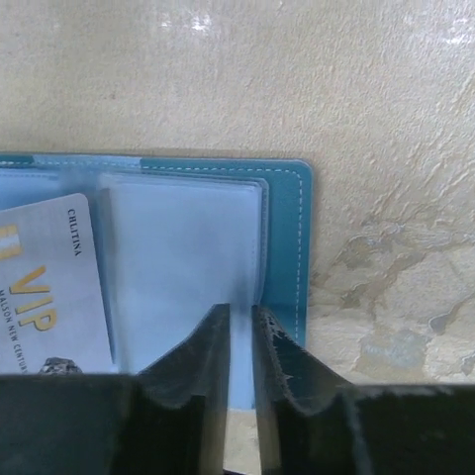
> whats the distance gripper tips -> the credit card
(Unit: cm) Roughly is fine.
8 centimetres
